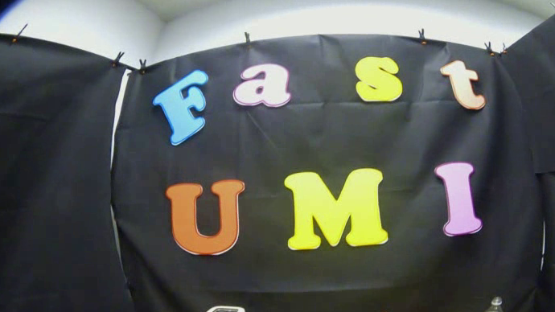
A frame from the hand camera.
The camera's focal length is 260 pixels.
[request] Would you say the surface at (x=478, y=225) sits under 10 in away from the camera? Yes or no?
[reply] No
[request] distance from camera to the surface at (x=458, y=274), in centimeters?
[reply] 63.9
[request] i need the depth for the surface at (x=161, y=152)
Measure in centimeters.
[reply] 95.2
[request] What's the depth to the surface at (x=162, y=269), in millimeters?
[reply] 801
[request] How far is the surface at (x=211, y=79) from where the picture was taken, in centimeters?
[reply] 101.3
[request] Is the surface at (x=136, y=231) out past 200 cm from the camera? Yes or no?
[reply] No
